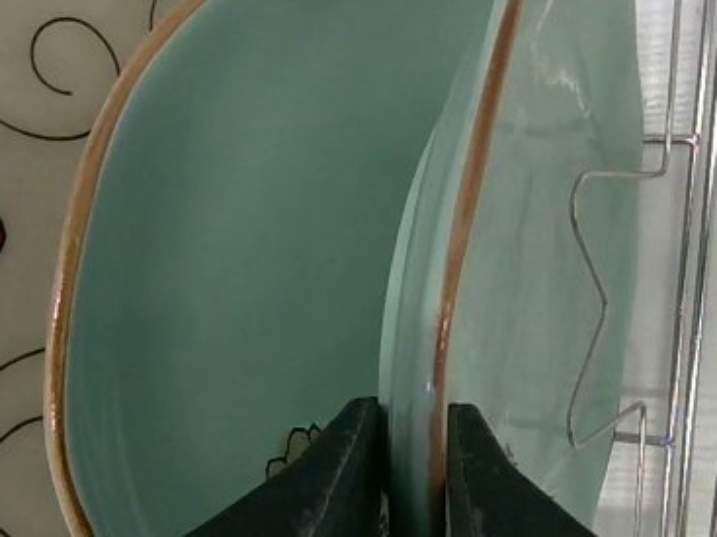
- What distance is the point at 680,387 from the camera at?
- 11.1 inches.
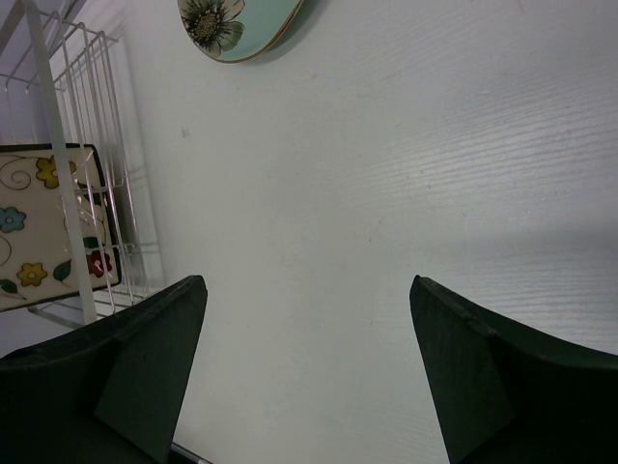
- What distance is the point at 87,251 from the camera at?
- 21.4 inches.
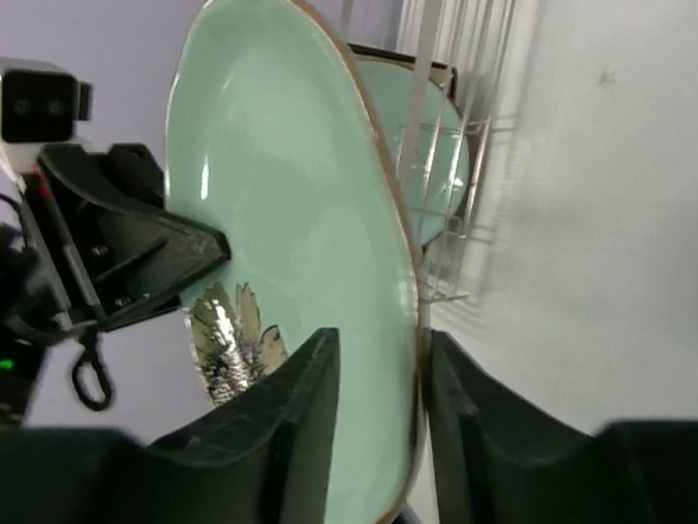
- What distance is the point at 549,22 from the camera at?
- 18.2 inches.
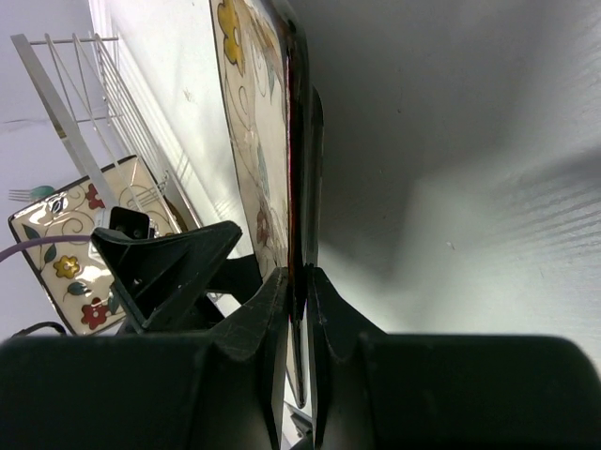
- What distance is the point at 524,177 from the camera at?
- 5.1 inches.
